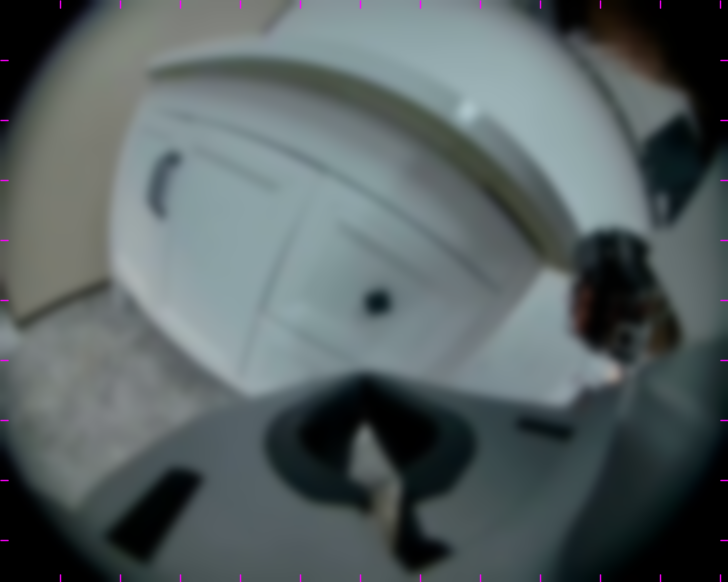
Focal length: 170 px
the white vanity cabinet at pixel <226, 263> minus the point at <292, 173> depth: 1.8 inches
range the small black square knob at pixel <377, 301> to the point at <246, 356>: 11.4 inches
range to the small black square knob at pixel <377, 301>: 8.9 inches
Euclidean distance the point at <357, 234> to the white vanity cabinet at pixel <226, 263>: 8.7 inches
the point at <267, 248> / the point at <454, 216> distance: 10.1 inches
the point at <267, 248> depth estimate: 9.0 inches
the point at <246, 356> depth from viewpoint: 11.6 inches
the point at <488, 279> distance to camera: 8.2 inches
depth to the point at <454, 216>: 7.4 inches
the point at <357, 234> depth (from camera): 8.5 inches
